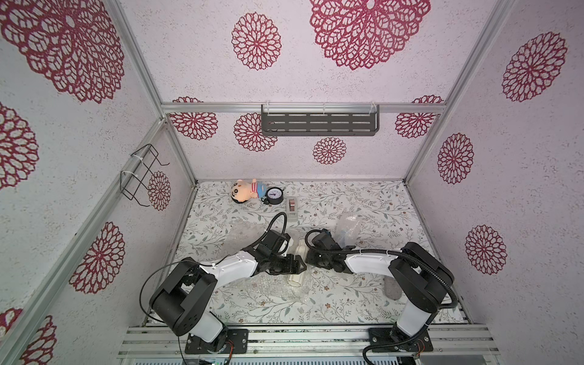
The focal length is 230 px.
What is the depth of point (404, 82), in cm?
88.8
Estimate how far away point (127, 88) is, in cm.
77.4
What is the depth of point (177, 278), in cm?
46.9
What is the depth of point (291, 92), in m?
0.916
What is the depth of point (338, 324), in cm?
79.3
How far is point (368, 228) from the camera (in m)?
1.046
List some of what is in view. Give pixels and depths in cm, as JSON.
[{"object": "black alarm clock", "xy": [274, 195], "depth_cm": 114.0}, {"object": "aluminium rail base frame", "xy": [474, 344], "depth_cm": 76.1}, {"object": "plush boy doll", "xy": [241, 192], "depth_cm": 108.3}]
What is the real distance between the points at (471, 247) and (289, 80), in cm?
94.5
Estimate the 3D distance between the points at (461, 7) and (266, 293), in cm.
116.2
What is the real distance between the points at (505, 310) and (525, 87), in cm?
66.5
